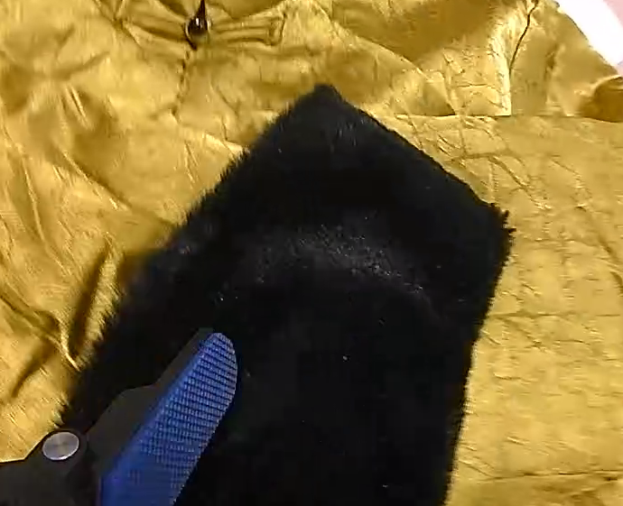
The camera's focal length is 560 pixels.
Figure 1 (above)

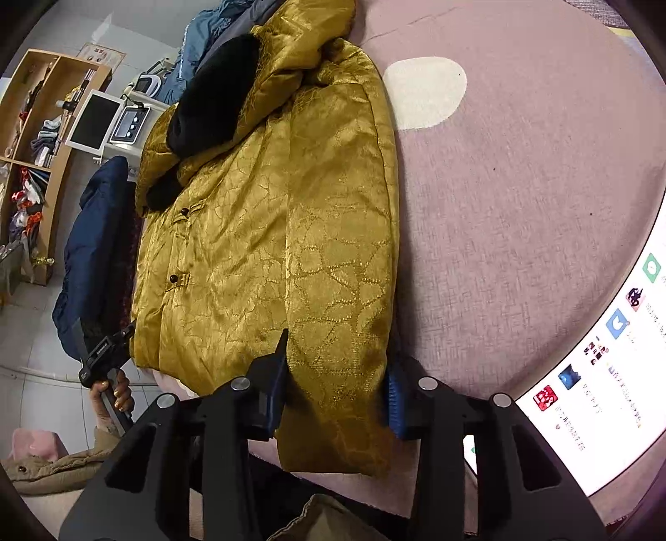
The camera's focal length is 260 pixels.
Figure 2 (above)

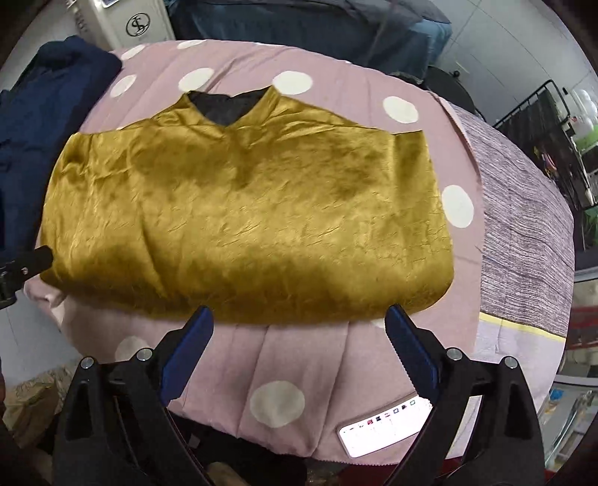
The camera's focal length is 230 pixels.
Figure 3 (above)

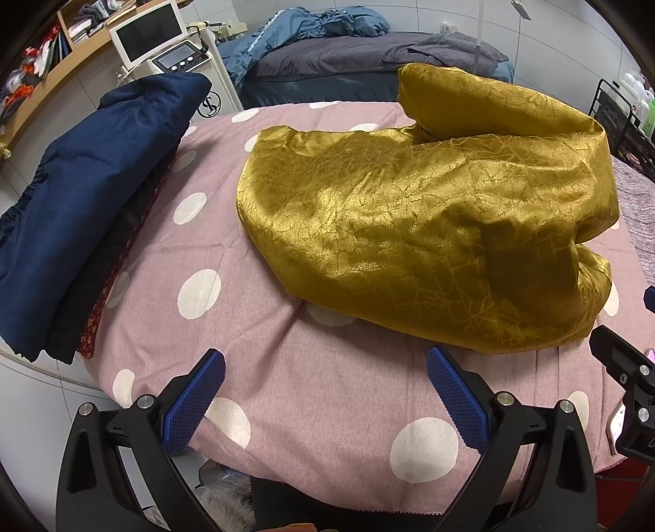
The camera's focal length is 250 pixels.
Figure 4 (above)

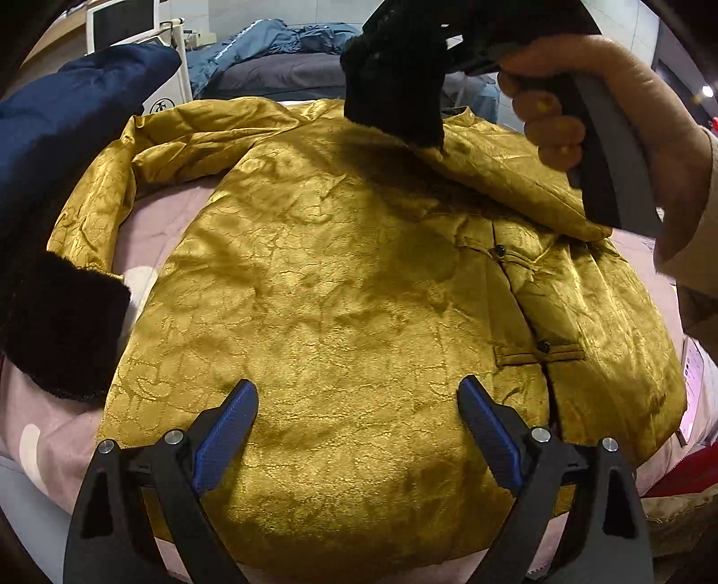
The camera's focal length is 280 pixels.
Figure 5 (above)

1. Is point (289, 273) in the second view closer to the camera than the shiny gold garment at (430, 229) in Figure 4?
Yes.
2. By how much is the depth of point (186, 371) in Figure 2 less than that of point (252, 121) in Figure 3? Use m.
0.048 m.
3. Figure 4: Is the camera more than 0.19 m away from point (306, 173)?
Yes.
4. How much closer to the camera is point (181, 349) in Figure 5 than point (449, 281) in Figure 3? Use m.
0.104 m.
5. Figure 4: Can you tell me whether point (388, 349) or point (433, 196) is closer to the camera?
Point (433, 196).
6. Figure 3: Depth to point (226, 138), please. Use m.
Approximately 0.223 m.
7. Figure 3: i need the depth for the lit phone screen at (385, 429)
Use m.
Approximately 0.217 m.
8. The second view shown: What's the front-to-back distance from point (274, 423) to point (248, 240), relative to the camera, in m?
Approximately 0.108 m.
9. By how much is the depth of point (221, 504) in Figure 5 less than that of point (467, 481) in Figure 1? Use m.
0.110 m.
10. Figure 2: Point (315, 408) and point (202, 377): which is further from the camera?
Point (202, 377).
